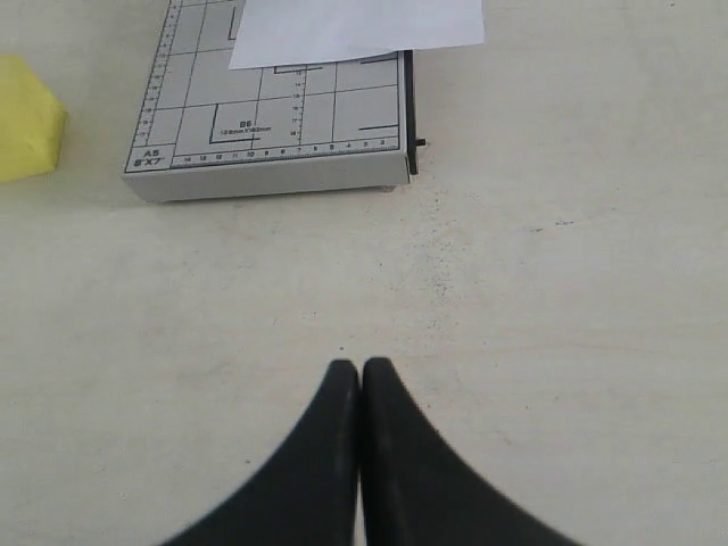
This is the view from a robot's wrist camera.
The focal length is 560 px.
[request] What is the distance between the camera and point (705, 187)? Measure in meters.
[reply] 0.319 meters.
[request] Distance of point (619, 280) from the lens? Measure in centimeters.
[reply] 30.1 centimeters.
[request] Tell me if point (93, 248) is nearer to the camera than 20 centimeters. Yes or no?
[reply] No.
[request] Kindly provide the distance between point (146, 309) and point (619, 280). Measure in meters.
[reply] 0.272 meters.
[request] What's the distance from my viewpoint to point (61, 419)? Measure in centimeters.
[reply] 31.5 centimeters.
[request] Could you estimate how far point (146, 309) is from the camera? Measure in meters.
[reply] 0.341 meters.
